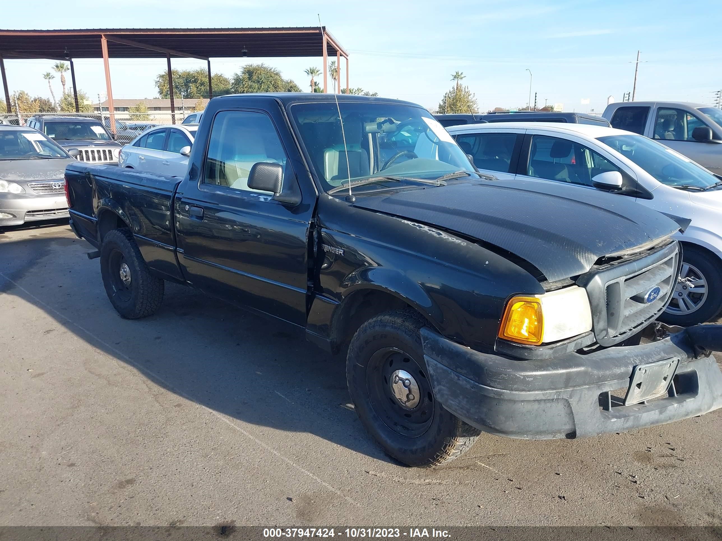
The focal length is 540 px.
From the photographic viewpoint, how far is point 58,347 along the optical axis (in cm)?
460

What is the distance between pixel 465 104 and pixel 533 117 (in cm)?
3526

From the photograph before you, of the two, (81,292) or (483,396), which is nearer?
(483,396)

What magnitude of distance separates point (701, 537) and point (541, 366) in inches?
43.4

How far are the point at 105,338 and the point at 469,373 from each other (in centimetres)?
362

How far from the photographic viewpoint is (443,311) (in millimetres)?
2537

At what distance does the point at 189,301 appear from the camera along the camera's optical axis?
5.75m

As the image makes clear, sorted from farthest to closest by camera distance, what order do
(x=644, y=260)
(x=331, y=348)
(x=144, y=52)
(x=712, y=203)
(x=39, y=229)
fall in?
(x=144, y=52), (x=39, y=229), (x=712, y=203), (x=331, y=348), (x=644, y=260)

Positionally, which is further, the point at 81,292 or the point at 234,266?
the point at 81,292

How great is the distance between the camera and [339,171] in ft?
11.2

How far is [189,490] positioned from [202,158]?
2.40 metres

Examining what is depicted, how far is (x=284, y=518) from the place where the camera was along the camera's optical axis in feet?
8.51

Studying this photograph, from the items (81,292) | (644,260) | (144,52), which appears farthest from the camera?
(144,52)

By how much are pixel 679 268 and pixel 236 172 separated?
9.69 ft

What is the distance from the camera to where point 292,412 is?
3545mm

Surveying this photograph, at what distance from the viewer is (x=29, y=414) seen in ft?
11.7

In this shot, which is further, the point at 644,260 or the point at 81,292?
the point at 81,292

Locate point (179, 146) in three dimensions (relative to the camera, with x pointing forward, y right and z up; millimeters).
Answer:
(9703, -3283, 2240)

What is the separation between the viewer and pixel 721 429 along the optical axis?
3.39 metres

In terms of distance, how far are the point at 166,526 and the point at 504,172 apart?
475cm

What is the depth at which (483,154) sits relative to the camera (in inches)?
243

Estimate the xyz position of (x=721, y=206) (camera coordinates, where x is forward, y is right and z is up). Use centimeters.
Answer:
(467, 313, 56)

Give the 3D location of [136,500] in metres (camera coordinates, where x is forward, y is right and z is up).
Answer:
(2.72, -1.14, -1.17)
